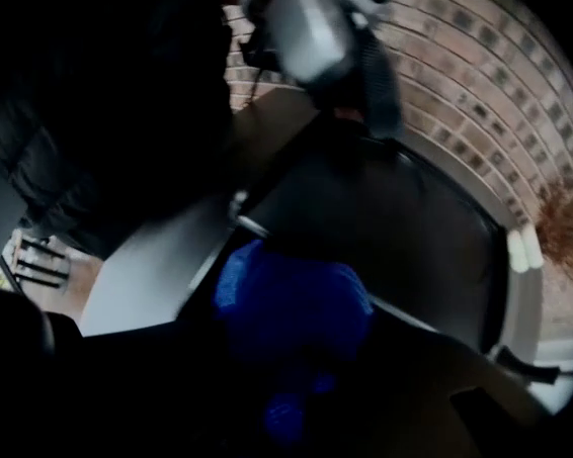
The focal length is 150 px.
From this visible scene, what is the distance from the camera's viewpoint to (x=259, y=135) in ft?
0.724

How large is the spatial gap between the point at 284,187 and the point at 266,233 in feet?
0.104

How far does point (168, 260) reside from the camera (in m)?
0.146

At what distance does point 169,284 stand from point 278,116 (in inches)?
12.33

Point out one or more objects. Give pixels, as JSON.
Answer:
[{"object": "cloth", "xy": [291, 301]}, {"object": "tray", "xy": [397, 226]}]

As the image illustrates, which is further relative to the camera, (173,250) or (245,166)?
(245,166)

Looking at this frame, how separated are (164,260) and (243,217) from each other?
0.139 metres

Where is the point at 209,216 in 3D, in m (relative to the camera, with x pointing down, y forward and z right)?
(-0.015, 0.167, -0.092)

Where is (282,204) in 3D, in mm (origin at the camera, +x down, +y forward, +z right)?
(-15, 91, -2)

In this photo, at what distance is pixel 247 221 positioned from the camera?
86 mm

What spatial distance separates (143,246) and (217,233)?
112mm

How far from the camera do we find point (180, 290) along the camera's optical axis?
134 millimetres

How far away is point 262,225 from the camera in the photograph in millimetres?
86

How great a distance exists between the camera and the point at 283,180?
0.323 feet

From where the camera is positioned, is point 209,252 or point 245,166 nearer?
point 209,252

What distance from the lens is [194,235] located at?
159 mm

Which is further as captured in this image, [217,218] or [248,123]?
[248,123]

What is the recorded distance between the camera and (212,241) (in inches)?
6.15
